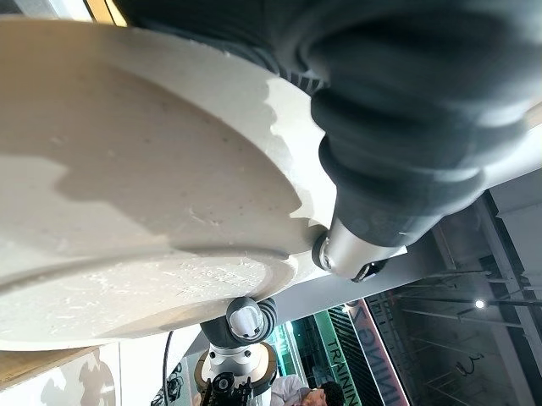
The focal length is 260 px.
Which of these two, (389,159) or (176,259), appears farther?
(176,259)

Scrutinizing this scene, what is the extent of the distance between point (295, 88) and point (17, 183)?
7.6 centimetres

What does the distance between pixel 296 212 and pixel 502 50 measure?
0.268ft

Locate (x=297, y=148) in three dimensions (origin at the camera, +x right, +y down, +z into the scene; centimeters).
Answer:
(0.7, -2.4, 9.0)

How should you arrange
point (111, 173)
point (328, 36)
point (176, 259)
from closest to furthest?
point (328, 36), point (111, 173), point (176, 259)

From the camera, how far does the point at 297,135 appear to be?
8.6cm

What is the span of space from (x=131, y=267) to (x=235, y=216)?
1.73 inches

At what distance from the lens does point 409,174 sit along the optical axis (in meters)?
0.062

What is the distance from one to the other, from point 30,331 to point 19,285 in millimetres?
39

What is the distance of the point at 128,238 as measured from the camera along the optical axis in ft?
0.299

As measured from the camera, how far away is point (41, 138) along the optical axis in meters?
0.060

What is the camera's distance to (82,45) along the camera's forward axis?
52 millimetres

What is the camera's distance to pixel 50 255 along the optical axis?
8.4 centimetres

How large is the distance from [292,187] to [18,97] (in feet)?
0.255

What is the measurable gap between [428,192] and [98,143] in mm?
82

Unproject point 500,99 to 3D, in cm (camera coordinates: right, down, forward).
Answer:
(4.1, -2.2, 4.8)

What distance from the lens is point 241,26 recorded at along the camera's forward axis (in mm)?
61

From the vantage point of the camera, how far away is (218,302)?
174 millimetres

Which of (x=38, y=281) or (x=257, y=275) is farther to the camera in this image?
(x=257, y=275)

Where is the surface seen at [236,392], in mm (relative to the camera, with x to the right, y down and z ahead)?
(-38, 166, 252)

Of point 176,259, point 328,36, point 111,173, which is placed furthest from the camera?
point 176,259

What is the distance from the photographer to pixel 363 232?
85mm
